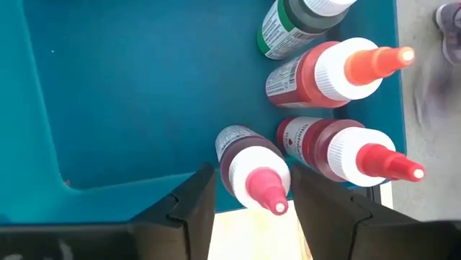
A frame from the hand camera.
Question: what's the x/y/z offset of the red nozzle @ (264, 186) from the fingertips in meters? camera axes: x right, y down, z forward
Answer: (0.002, 0.002, -0.021)

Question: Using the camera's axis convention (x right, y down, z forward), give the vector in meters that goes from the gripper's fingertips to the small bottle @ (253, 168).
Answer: (-0.001, -0.003, -0.012)

